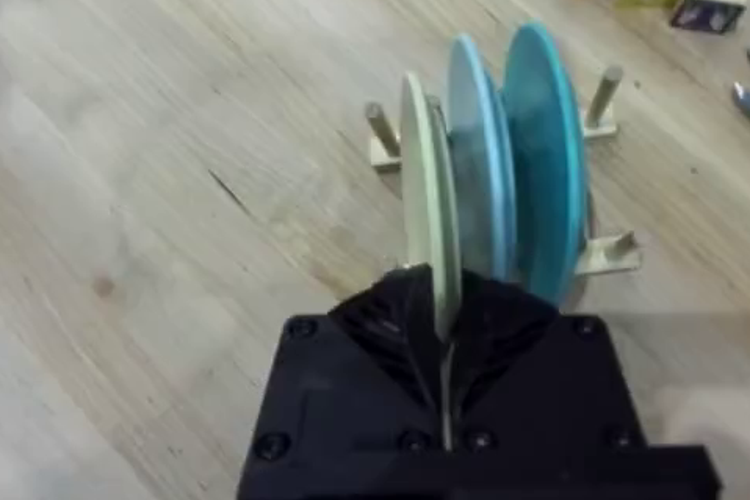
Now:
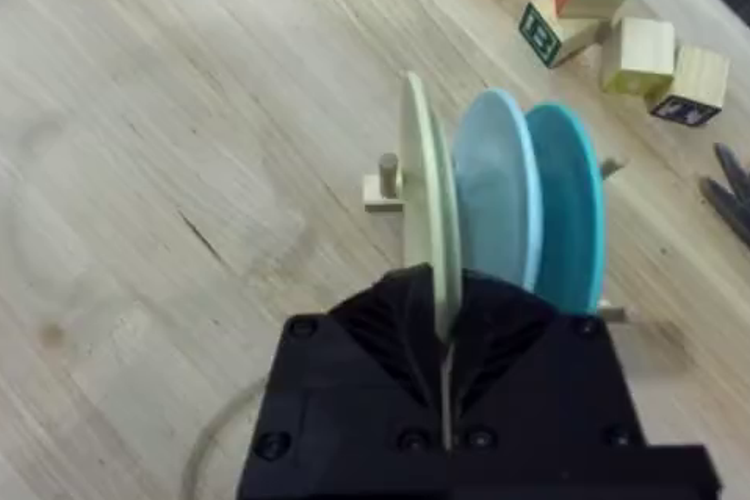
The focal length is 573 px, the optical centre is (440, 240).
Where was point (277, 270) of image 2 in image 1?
[298, 215]
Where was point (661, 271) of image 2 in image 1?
[691, 192]
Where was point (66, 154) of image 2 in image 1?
[107, 123]
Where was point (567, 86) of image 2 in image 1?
[579, 7]
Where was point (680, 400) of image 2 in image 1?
[719, 326]
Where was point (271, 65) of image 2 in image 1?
[283, 21]
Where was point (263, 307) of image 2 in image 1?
[287, 252]
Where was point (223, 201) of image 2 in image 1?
[245, 154]
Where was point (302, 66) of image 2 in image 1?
[312, 19]
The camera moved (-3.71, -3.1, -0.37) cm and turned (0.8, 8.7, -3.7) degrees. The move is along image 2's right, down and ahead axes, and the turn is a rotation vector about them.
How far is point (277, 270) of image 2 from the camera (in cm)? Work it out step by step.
In image 1: (298, 215)
Lens distortion: small
With the camera's turn undone = (298, 215) rotated by (-0.8, -8.7, 3.7) degrees = (203, 209)
Shift in x = 203 - 277 = -74 px
Pixels from centre = 203 - 440 = -237 px
Depth = (focal length * move right - pixels from centre * move ahead) / shift = (573 * (-3.71) - (-237) * (-0.37)) / (-74) = (-2125.83 - 87.69) / (-74) = -2213.52 / (-74) = 29.9 cm
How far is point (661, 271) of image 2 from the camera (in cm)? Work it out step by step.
In image 1: (691, 192)
Lens distortion: small
With the camera's turn undone = (691, 192) rotated by (-0.8, -8.7, 3.7) degrees = (595, 215)
Shift in x = 595 - 661 = -66 px
Pixels from centre = 595 - 440 = 155 px
Depth = (focal length * move right - pixels from centre * move ahead) / shift = (573 * (-3.71) - 155 * (-0.37)) / (-66) = (-2125.83 - (-57.35)) / (-66) = -2068.48 / (-66) = 31.3 cm
